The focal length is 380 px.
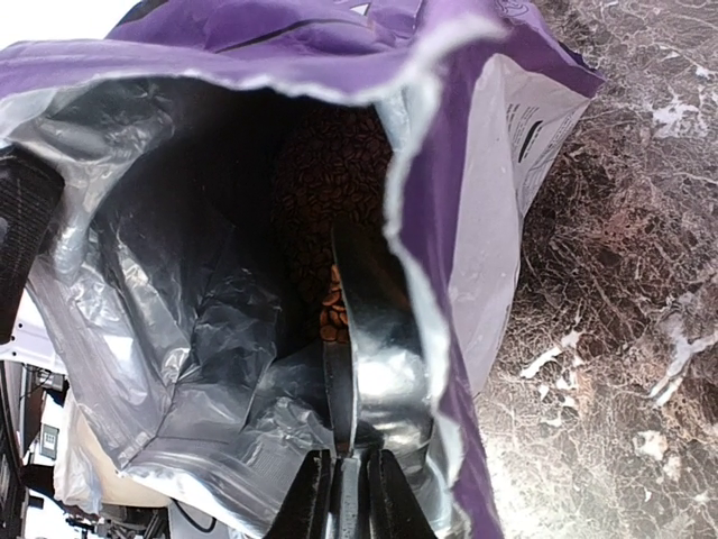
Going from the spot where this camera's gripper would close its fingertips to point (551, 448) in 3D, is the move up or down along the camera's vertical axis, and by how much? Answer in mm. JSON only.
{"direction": "down", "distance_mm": 35}

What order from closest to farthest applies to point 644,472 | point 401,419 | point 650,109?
point 401,419
point 644,472
point 650,109

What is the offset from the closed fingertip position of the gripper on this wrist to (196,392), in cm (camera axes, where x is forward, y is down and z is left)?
(3.7, -0.7, 5.7)

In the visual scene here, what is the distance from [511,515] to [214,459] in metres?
0.15

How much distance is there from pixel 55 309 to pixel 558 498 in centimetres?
22.3

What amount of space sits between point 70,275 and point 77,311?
0.049 feet

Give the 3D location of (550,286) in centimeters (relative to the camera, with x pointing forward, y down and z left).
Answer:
(18.5, 0.9, -10.7)

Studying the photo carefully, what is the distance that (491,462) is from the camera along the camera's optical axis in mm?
181

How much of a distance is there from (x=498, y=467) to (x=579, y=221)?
138 millimetres

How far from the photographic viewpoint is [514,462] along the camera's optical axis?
17.0 cm

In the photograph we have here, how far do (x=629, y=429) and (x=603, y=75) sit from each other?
0.648ft

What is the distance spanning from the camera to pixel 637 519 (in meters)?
0.11

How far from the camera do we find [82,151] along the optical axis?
0.06 meters

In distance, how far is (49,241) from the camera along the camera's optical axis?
78 millimetres

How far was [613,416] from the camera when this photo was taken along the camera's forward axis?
137 mm

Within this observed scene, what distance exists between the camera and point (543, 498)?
0.15 m

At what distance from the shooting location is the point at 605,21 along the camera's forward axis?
0.587ft

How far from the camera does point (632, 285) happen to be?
14.7cm

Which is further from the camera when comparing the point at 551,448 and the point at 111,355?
the point at 551,448

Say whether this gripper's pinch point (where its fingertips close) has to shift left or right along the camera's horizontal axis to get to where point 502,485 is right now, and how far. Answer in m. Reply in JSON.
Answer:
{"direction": "right", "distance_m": 0.080}

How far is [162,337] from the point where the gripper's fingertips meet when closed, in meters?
0.08

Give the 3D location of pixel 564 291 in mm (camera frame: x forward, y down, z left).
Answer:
(177, 11, -112)

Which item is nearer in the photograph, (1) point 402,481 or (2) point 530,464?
(1) point 402,481

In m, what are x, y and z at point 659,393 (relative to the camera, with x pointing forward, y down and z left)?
(0.122, 0.053, -0.133)

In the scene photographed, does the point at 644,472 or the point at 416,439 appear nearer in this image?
the point at 416,439

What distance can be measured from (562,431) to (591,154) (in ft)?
0.49

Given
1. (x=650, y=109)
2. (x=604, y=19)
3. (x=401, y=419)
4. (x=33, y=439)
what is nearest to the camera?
(x=401, y=419)
